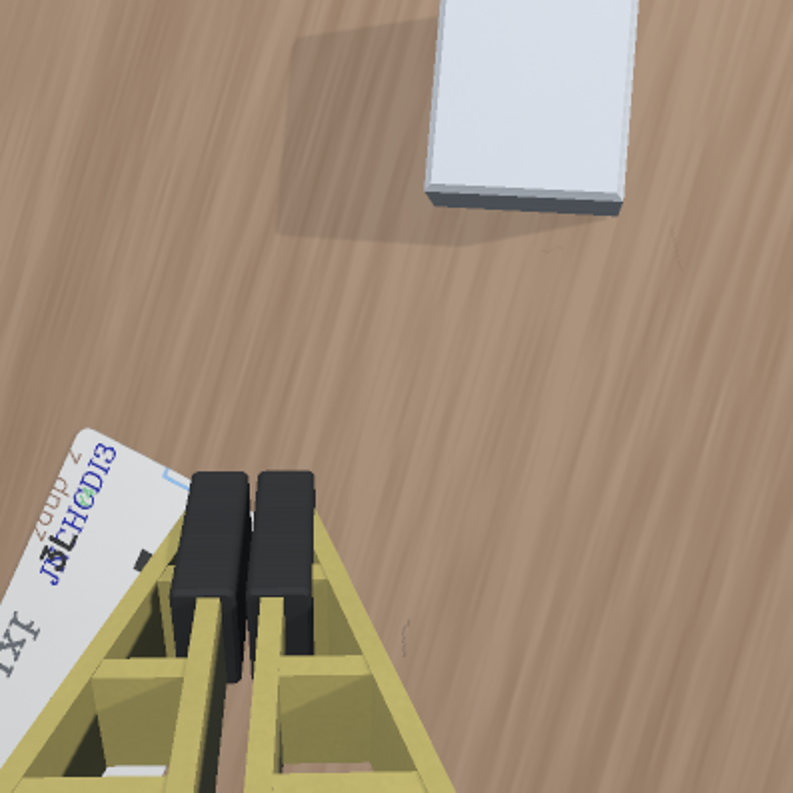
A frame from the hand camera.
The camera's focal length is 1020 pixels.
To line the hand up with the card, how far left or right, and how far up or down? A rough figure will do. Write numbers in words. left fifty-six millimetres, down ninety-five millimetres
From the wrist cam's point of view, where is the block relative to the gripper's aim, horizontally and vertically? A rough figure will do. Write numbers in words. right fifty-one millimetres, up twenty millimetres
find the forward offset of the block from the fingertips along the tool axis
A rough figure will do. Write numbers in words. one hundred six millimetres
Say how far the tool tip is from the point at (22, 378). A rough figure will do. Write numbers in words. one hundred forty-three millimetres
